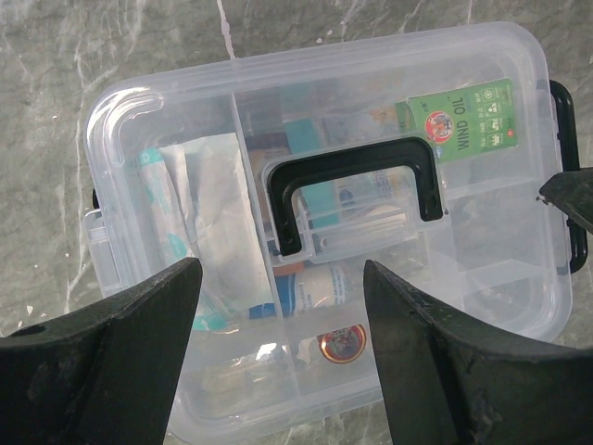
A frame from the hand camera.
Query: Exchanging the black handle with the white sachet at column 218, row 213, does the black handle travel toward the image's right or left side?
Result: Left
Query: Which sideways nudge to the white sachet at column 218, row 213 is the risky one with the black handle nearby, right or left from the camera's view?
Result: Right
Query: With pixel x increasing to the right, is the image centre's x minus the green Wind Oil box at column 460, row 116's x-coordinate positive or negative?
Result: Negative
